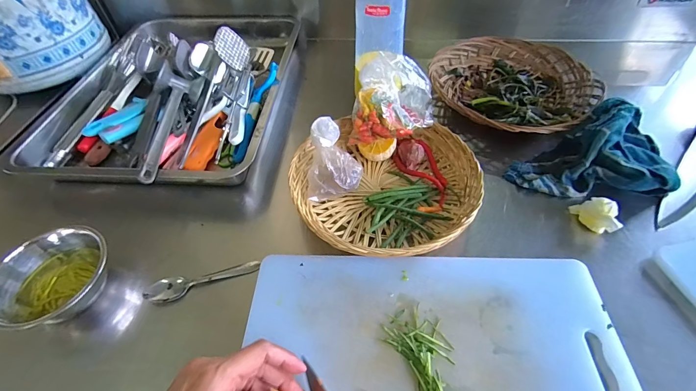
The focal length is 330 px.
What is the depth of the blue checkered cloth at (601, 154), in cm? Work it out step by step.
Edges: (502, 176), (679, 176)
Physical size ≈ 21.7 cm
Size in the image = 679 − 502 = 177 px
Distance = focal length × physical size / size in the image = 330 × 21.7 / 177 = 40.5 cm
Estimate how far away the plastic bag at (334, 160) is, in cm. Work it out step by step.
Edges: (330, 116), (330, 199)
Physical size ≈ 10.2 cm
Size in the image = 199 − 116 = 83 px
Distance = focal length × physical size / size in the image = 330 × 10.2 / 83 = 40.6 cm
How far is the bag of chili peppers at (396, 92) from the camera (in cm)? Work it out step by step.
Edges: (386, 51), (386, 138)
Physical size ≈ 11.8 cm
Size in the image = 138 − 51 = 87 px
Distance = focal length × physical size / size in the image = 330 × 11.8 / 87 = 44.8 cm
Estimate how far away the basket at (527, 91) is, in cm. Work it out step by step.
Edges: (427, 71), (604, 97)
Physical size ≈ 28.4 cm
Size in the image = √((604 − 427)² + (97 − 71)²) = 179 px
Distance = focal length × physical size / size in the image = 330 × 28.4 / 179 = 52.4 cm
